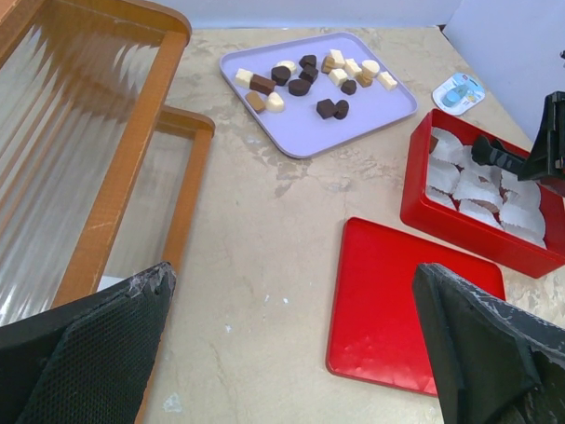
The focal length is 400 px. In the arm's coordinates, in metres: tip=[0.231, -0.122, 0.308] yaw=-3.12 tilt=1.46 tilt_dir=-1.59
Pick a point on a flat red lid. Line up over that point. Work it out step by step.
Flat red lid: at (397, 303)
Where the gripper would land: (217, 405)
Error right in the image ≈ 0.203 m
Error up in the image ≈ 0.126 m
Image right, in the arm's axes = (cos(yaw), sin(yaw)) = (cos(-3.12), sin(-3.12)) = (-1.000, -0.022)
Image up, in the arm's axes = (-sin(yaw), cos(yaw)) = (0.022, -1.000)
Move = error right × image right + error up × image up = 0.203 × (-1.000, -0.022) + 0.126 × (0.022, -1.000) = (-0.200, -0.130) m
New position = tip + move = (0.231, -0.122) + (-0.200, -0.130) = (0.031, -0.252) m
Length of the move = √((-0.200)² + (-0.130)²) = 0.239 m
Lined up before the move (within 0.02 m)? 0.239 ≥ 0.02, so no
